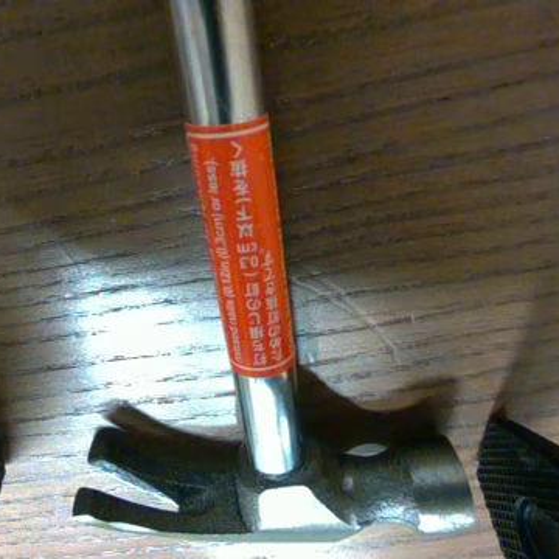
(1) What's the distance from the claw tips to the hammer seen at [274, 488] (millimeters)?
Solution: 13 millimeters
